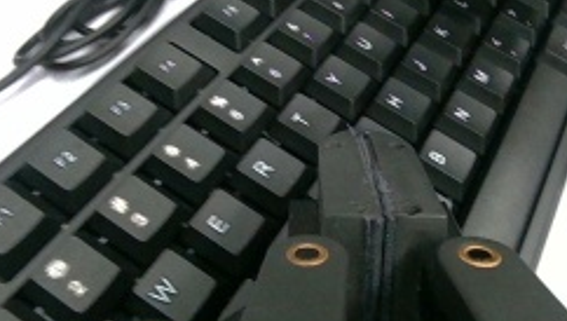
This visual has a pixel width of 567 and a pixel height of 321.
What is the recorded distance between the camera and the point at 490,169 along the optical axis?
144mm

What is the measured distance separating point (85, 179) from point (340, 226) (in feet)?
0.249

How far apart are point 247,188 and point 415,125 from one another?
5.3 cm

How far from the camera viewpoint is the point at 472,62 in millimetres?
164

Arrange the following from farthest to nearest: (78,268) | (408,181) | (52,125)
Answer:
(52,125)
(78,268)
(408,181)

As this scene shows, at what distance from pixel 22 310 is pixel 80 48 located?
84 mm

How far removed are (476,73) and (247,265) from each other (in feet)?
0.319

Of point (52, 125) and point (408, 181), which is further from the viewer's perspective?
point (52, 125)

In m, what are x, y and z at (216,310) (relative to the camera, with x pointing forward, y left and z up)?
(0.116, 0.015, -0.033)

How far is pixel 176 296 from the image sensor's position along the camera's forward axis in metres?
0.114

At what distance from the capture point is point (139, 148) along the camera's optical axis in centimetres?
13.5

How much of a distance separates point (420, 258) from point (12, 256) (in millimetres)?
89

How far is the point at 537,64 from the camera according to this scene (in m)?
0.169

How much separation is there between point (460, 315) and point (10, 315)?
0.301 ft

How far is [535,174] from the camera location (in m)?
0.146

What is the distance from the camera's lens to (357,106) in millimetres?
150

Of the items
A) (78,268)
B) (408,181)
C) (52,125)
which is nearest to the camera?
(408,181)

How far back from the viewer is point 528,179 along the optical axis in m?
0.145

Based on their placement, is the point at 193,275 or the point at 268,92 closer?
the point at 193,275

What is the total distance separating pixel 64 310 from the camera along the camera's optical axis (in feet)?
0.364

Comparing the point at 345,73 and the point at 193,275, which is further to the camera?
the point at 345,73

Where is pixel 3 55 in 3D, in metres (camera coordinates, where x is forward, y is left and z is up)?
(0.169, 0.090, 0.034)

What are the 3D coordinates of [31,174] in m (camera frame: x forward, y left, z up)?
(0.125, 0.060, -0.003)
